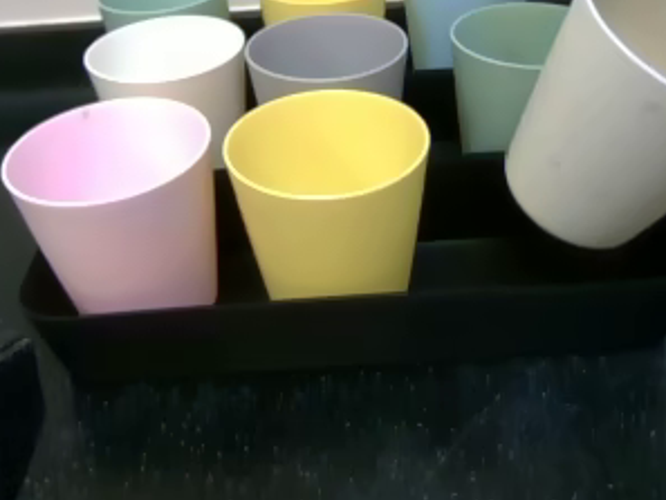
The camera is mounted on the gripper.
### Is the cream cup seen at (631, 102) nearer to the camera than the grey cup seen at (326, 57), or the other way round? Answer in JSON.
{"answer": "cream cup"}

### which is deeper the mint green cup seen at (498, 79) or the black tray seen at (386, 332)
Answer in JSON.
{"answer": "mint green cup"}

### Compute the depth of the pink cup seen at (113, 202) in camera coordinates. Use centimeters. Answer in JSON.
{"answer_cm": 23.4}

